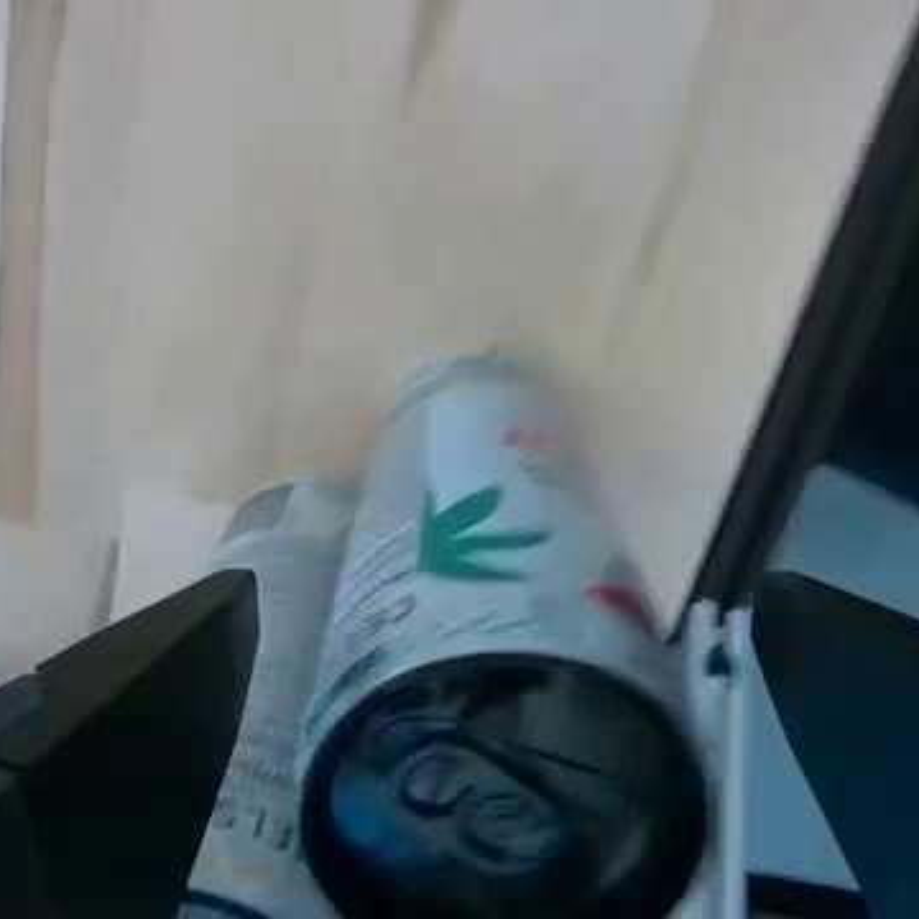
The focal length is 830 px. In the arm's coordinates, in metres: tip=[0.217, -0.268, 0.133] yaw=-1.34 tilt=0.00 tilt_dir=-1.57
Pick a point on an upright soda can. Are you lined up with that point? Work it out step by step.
Upright soda can: pixel (488, 741)
Spot straight below the gripper: (518, 609)
Offset right in the picture ≈ -0.005 m
Offset up in the picture ≈ -0.013 m
Picture right, in the arm's axes = (cos(yaw), sin(yaw)) = (cos(-1.34), sin(-1.34)) = (0.229, -0.973)
Picture up, in the arm's axes = (-sin(yaw), cos(yaw)) = (0.973, 0.229)
Move = offset right · picture right + offset up · picture up = -0.005 · (0.229, -0.973) + (-0.013) · (0.973, 0.229) = (-0.014, 0.002) m
Goal = tip + move = (0.217, -0.268) + (-0.014, 0.002) = (0.203, -0.266) m
Length of the move = √((-0.014)² + 0.002²) = 0.014 m
Lined up (within 0.02 m)? 0.014 < 0.02, so yes
